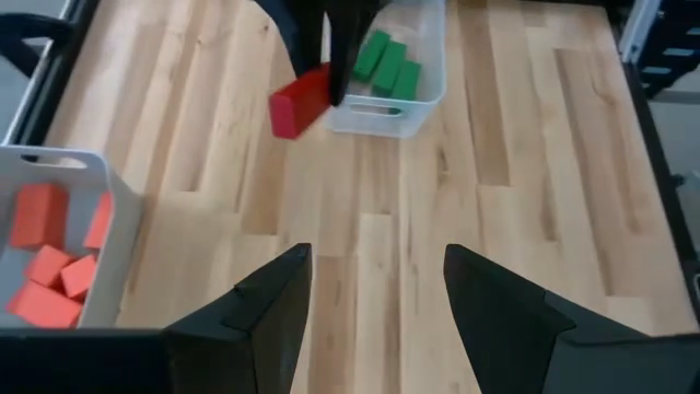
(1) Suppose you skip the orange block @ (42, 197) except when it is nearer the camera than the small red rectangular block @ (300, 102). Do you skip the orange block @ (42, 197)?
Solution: yes
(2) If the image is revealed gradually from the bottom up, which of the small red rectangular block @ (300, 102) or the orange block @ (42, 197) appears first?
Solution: the orange block
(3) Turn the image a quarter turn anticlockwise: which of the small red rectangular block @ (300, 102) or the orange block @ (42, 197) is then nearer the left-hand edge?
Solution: the small red rectangular block
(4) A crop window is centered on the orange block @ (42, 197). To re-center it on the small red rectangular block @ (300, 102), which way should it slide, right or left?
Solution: right
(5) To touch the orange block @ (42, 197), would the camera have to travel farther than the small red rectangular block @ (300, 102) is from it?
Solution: yes
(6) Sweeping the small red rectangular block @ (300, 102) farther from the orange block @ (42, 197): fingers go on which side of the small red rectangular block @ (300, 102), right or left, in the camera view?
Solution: left
